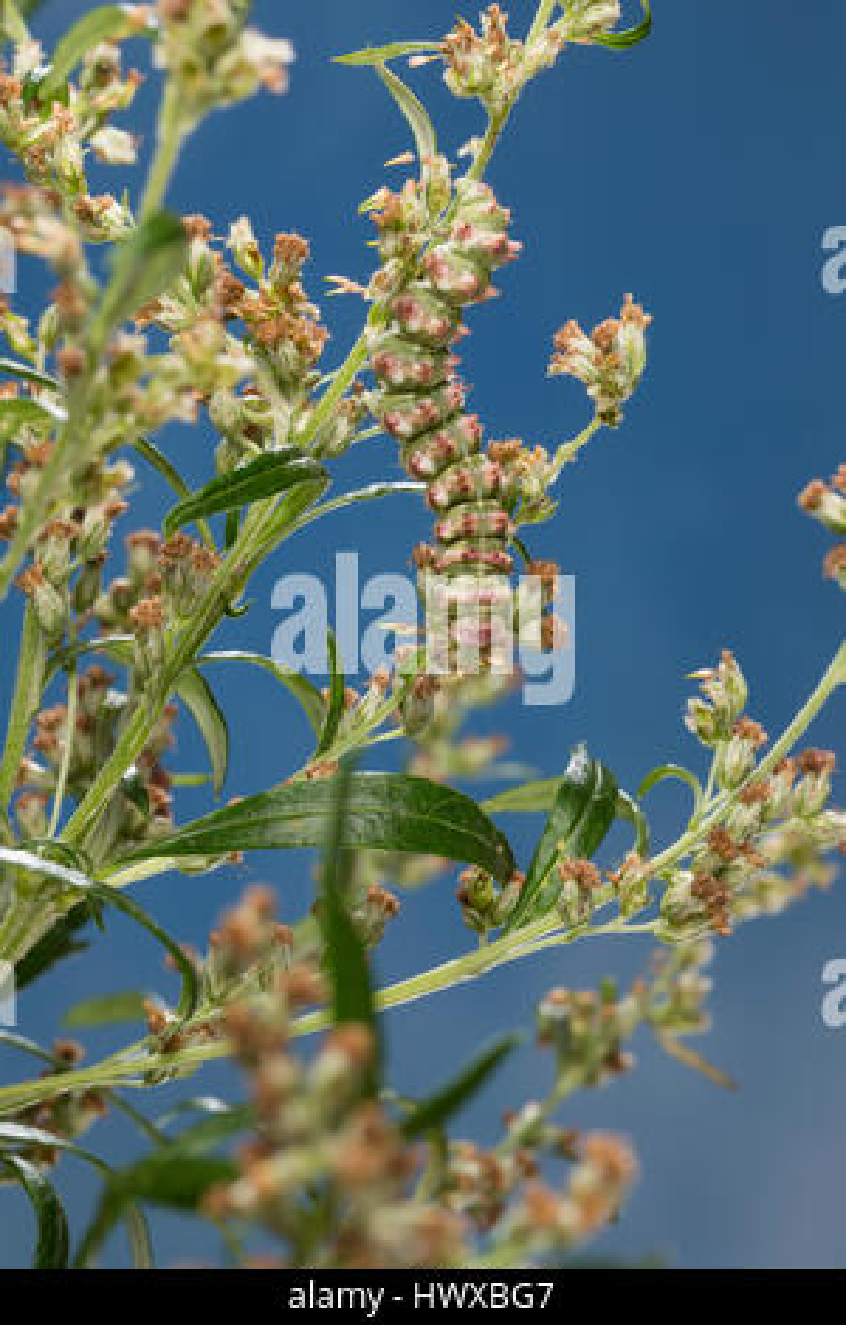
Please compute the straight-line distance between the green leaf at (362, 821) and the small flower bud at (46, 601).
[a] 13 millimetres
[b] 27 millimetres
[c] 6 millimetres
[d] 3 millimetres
b
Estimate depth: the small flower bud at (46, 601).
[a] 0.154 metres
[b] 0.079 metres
a
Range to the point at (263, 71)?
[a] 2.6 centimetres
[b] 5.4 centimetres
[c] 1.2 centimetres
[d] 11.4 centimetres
d
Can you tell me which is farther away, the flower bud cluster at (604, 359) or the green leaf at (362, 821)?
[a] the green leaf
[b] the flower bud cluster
b
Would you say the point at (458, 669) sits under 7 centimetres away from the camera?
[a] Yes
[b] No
b
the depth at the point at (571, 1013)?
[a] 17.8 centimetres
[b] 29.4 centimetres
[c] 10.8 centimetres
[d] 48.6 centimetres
c
